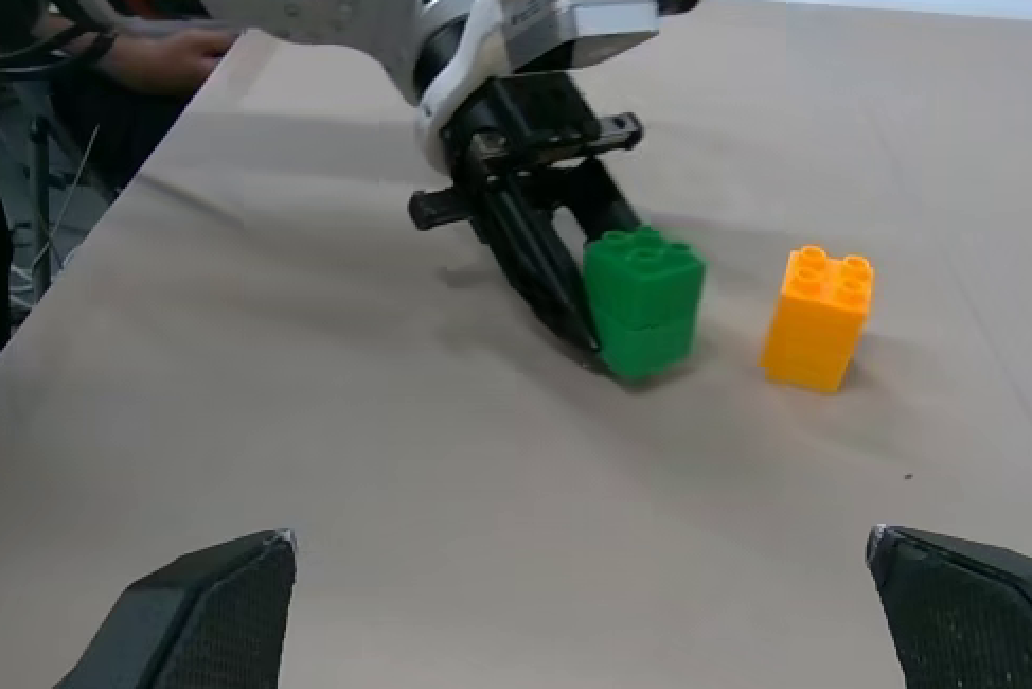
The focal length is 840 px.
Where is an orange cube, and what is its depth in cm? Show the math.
Position in the image: (827, 293)
Endpoints: (801, 384), (836, 259)
Span in the image = sqrt((836 - 801)**2 + (384 - 259)**2) = 130 px
Real span ~ 4.8 cm
Distance from the camera = focal length * real span / span in the image = 840 * 4.8 / 130 = 31.0 cm
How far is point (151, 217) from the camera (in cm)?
38.2
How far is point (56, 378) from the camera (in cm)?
30.5
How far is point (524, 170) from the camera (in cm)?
32.4
